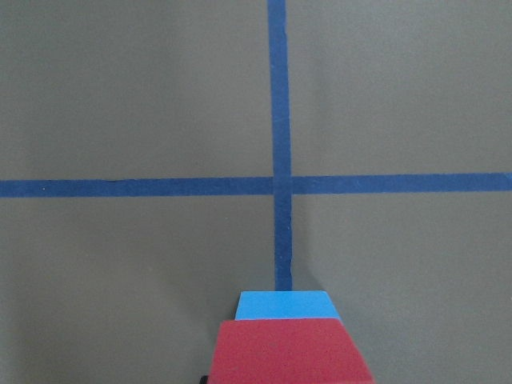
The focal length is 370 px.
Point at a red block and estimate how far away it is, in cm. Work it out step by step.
Pixel: (290, 352)
Opposite edges: (214, 351), (358, 351)
Size in the image = 358 − 214 = 144 px
True size ≈ 5.2 cm
Distance from the camera = focal length × true size ÷ size in the image = 370 × 5.2 ÷ 144 = 13.4 cm
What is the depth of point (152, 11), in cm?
20.6
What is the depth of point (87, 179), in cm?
21.3
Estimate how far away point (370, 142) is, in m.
0.20
